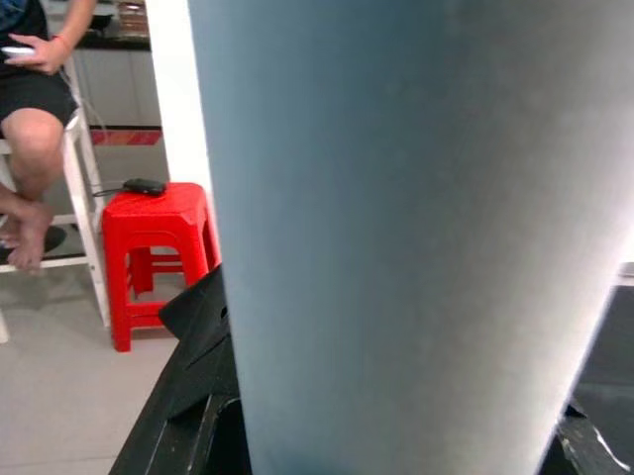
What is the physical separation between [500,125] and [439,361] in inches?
1.17

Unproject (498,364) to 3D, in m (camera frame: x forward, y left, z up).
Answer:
(0.052, -0.024, -0.017)

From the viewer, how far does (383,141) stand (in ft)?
0.135

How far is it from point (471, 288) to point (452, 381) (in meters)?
0.014

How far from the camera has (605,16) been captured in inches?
1.47

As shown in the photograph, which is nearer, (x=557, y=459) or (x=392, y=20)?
(x=392, y=20)

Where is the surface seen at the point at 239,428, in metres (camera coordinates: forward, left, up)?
(0.065, 0.012, -0.031)

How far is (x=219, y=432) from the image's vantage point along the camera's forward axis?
0.062m

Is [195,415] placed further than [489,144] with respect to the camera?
Yes

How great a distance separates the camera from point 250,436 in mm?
64

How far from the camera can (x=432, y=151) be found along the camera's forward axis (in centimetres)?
4.1

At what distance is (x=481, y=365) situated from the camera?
52mm

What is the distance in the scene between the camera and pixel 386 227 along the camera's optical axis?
0.146 ft

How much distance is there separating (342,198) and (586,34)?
28 mm

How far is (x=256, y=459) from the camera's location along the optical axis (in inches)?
2.54

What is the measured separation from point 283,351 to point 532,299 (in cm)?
3.3

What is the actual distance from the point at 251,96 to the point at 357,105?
0.012 metres

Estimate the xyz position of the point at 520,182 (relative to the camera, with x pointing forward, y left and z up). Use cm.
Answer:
(4.2, -2.2, 0.6)

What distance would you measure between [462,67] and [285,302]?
3.4 cm

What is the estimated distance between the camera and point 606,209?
0.148 feet

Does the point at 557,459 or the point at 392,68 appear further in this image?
the point at 557,459
